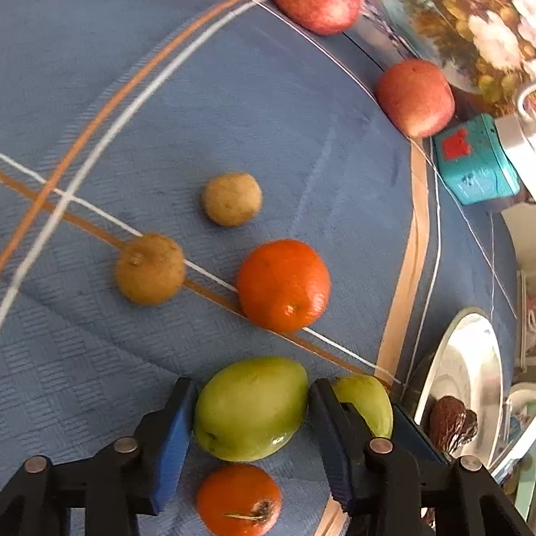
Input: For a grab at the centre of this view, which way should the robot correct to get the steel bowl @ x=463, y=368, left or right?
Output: right
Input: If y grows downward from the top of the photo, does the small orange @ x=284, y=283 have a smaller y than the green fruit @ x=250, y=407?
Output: yes
